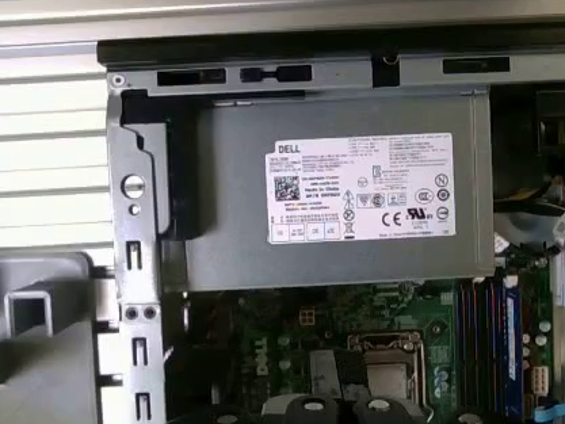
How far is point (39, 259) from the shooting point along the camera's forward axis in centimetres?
37.8

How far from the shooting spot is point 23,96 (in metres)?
0.378

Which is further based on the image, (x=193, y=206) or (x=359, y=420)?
(x=193, y=206)

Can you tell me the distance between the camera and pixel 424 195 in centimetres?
22.2

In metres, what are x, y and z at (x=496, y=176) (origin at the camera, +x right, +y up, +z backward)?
(0.150, 0.025, -0.372)

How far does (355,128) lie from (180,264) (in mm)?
92

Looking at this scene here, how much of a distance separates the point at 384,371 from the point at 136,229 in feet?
0.738

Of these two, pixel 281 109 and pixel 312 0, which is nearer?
pixel 281 109

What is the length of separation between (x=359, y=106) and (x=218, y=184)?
6.7 centimetres

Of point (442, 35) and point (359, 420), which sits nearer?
point (359, 420)

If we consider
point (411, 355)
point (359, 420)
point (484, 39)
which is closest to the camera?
point (359, 420)

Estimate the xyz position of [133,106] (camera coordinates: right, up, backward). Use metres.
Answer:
(-0.058, 0.041, -0.211)

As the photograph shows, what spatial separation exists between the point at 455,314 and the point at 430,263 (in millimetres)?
160

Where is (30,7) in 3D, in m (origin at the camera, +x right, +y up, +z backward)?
(-0.175, 0.142, -0.375)

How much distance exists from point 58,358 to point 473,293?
11.56 inches

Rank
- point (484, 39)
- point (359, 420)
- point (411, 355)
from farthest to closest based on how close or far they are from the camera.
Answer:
point (411, 355), point (484, 39), point (359, 420)

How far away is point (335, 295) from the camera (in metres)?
0.367

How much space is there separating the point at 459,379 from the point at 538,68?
9.18 inches

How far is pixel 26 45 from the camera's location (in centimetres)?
37.6

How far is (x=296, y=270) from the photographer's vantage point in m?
0.224

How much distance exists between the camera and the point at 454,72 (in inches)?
8.32

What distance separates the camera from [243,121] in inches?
8.74

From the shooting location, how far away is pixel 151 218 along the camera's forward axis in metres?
0.209
